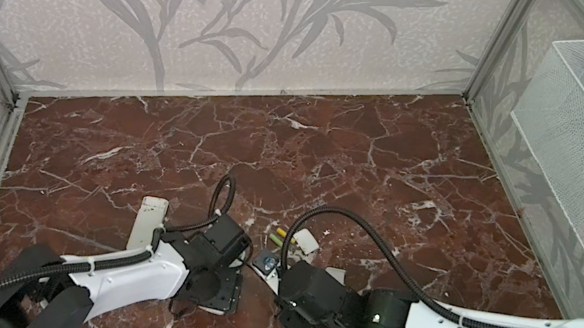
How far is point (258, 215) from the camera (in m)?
1.027
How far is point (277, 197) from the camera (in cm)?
105.9
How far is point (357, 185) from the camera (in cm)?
107.5
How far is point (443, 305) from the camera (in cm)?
55.1
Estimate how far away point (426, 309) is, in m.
0.559
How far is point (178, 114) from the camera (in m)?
1.212
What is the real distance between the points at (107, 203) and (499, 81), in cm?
97.9
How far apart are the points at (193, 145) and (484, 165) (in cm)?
67.0
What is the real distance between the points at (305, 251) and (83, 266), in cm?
56.1
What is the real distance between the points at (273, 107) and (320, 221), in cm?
33.6
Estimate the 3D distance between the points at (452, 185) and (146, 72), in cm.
77.3
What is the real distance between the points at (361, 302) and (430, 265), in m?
0.397
